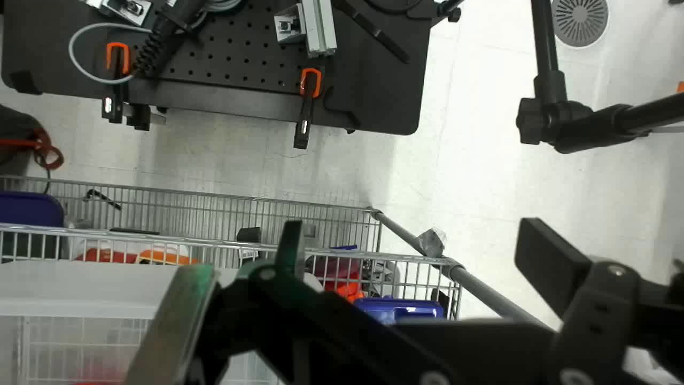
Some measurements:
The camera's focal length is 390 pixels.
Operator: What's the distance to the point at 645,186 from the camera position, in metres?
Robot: The point at 645,186 sits about 1.455 m away.
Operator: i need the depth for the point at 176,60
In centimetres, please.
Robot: Maybe 57.0 cm.
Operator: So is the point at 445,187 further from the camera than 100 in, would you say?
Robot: nope
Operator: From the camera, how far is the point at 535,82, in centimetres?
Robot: Close to 32.8 cm.
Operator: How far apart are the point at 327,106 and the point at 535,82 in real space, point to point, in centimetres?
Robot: It's about 33.5 cm.
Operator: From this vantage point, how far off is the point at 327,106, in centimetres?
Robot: The depth is 60.5 cm.
